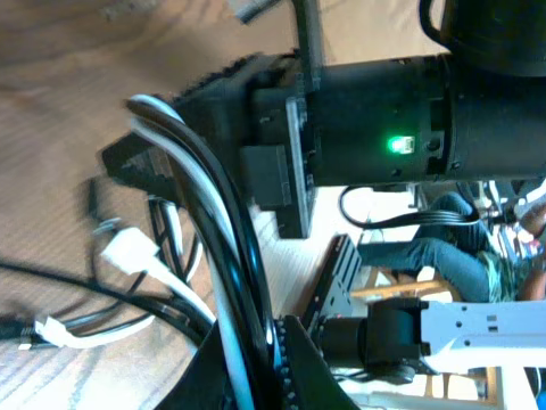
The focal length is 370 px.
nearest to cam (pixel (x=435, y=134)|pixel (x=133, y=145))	Pixel (x=435, y=134)
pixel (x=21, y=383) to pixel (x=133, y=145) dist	19 cm
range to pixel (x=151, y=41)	40 cm
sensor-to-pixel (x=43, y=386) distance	25 cm
